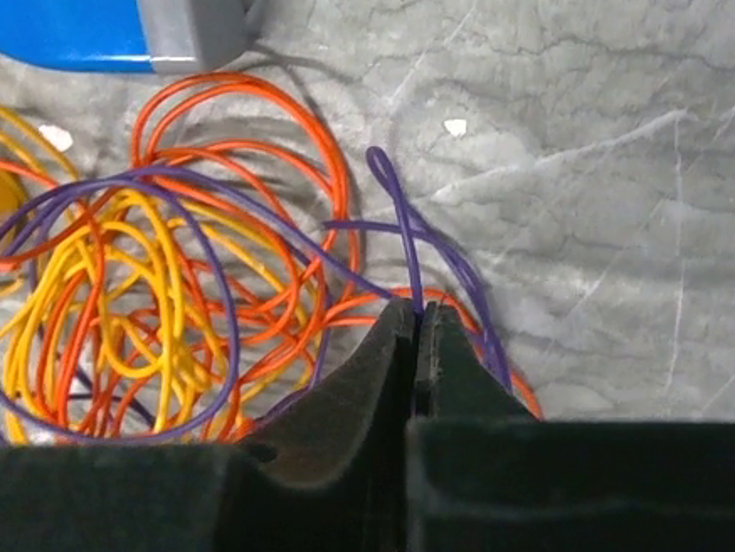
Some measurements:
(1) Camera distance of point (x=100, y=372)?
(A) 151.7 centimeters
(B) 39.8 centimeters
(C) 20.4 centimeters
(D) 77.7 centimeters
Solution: (C) 20.4 centimeters
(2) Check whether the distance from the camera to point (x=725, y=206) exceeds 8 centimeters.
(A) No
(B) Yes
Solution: (B) Yes
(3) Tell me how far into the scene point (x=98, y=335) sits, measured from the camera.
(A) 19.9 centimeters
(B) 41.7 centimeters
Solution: (A) 19.9 centimeters
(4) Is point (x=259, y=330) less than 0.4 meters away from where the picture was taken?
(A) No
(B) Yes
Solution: (B) Yes
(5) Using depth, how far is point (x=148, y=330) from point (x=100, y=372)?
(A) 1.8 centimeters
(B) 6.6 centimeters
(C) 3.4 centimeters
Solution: (A) 1.8 centimeters
